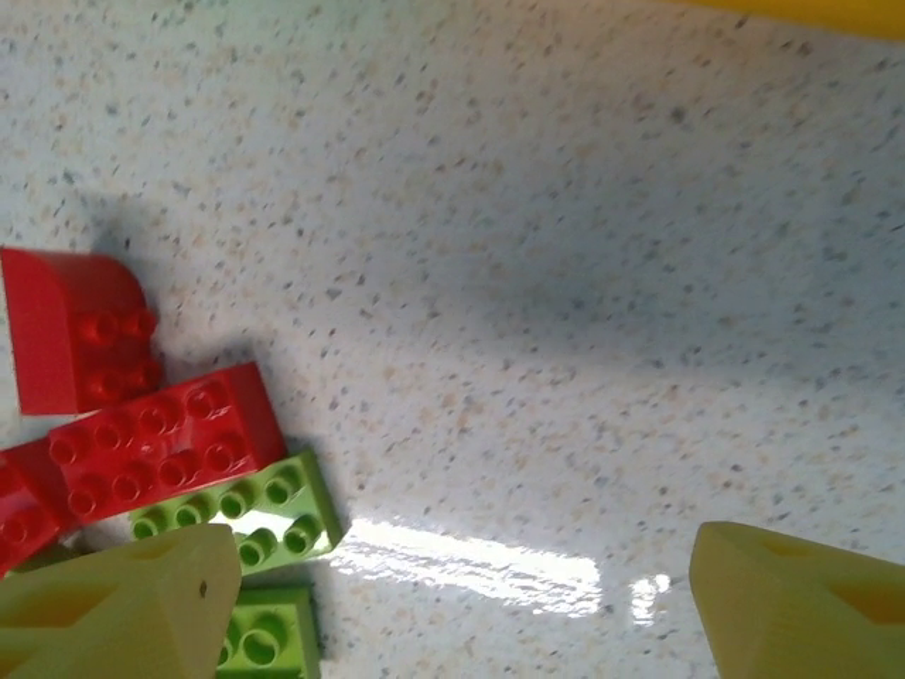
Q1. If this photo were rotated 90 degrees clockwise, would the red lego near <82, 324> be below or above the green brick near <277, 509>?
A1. above

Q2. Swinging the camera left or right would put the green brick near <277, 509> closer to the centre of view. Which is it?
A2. left

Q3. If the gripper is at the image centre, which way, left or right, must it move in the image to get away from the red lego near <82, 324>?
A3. right

